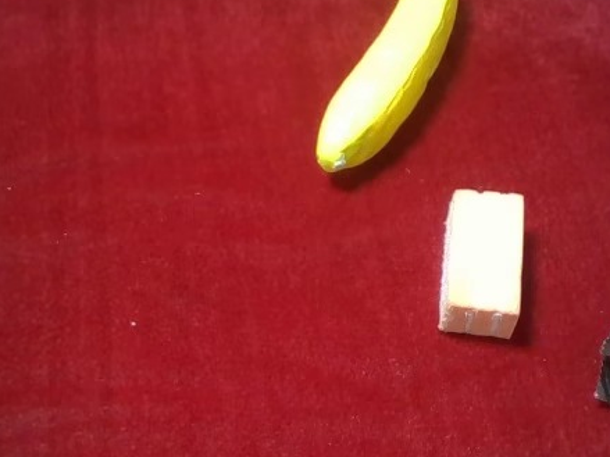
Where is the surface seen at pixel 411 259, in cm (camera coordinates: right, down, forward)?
(5.2, 1.5, 40.9)

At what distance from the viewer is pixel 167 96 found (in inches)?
18.41

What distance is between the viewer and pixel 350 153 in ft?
1.359

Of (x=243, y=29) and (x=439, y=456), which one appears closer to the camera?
(x=439, y=456)

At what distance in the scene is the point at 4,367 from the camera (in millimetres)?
385

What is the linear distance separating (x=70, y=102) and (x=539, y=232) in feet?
0.849

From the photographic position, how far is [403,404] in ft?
1.213

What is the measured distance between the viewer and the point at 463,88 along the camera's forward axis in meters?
0.464

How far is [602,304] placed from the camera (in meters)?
0.394

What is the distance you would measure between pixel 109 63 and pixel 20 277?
0.140 metres

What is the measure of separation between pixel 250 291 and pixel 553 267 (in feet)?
0.476

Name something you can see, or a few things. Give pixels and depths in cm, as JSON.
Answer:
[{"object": "banana", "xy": [396, 52], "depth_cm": 42.9}]

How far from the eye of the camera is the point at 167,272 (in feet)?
1.342

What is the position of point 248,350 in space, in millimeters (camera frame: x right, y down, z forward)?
(-26, 56, 386)

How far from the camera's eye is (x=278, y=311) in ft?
1.299

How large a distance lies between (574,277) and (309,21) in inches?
8.32
